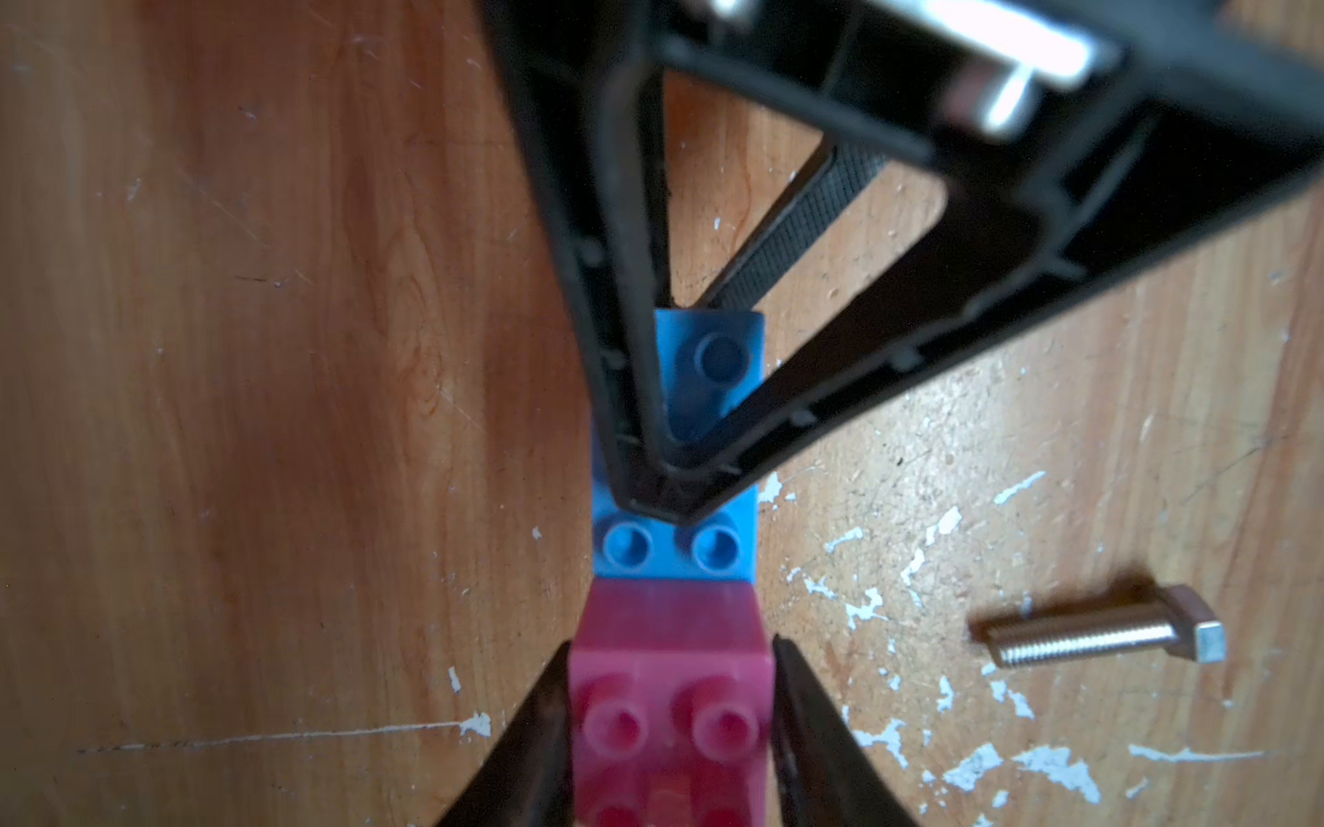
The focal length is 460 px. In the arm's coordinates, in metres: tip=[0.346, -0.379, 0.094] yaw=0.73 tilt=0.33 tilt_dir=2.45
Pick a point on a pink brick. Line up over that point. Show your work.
Pink brick: at (669, 652)
Spot straight below the gripper: (670, 662)
Gap right in the picture ≈ 0.001 m
Gap up in the picture ≈ 0.018 m
Picture right, in the arm's axes = (cos(yaw), sin(yaw)) = (cos(0.73), sin(0.73)) = (0.745, 0.667)
Picture up, in the arm's axes = (-sin(yaw), cos(yaw)) = (-0.667, 0.745)
Move = gap right * picture right + gap up * picture up = 0.001 * (0.745, 0.667) + 0.018 * (-0.667, 0.745) = (-0.011, 0.014) m
New position = tip + move = (0.346, -0.379) + (-0.011, 0.014) = (0.335, -0.365) m
Distance to move = sqrt((-0.011)^2 + 0.014^2) = 0.018 m
Lined up before the move (within 0.02 m)? 0.018 < 0.02, so yes
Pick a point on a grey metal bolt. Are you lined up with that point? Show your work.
Grey metal bolt: at (1174, 621)
Spot straight below the gripper: (670, 662)
Gap right in the picture ≈ 0.165 m
Gap up in the picture ≈ -0.027 m (as if seen from straight overhead; perspective puts the point's pixel above the landing spot)
Picture right, in the arm's axes = (cos(yaw), sin(yaw)) = (cos(0.73), sin(0.73)) = (0.745, 0.667)
Picture up, in the arm's axes = (-sin(yaw), cos(yaw)) = (-0.667, 0.745)
Move = gap right * picture right + gap up * picture up = 0.165 * (0.745, 0.667) + (-0.027) * (-0.667, 0.745) = (0.141, 0.090) m
New position = tip + move = (0.346, -0.379) + (0.141, 0.090) = (0.487, -0.289) m
Distance to move = sqrt(0.141^2 + 0.090^2) = 0.167 m
Lined up (within 0.02 m)? 0.167 >= 0.02, so no
